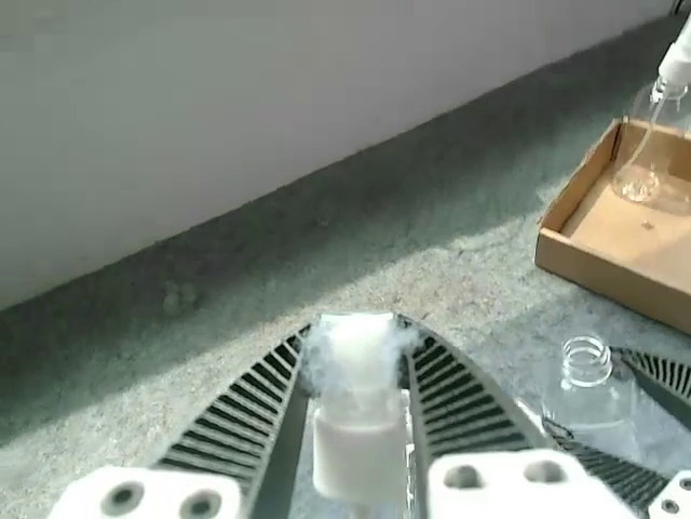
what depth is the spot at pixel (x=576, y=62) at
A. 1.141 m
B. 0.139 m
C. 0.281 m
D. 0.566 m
D
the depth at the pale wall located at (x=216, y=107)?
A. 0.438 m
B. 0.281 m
A
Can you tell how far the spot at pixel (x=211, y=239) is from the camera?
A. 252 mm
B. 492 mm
B
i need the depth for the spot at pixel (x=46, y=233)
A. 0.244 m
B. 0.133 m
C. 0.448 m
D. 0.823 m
C
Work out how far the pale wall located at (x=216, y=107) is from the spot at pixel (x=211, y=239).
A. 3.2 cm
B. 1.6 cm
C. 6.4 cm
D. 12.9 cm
D
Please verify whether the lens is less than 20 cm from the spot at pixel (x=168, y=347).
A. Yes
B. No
B
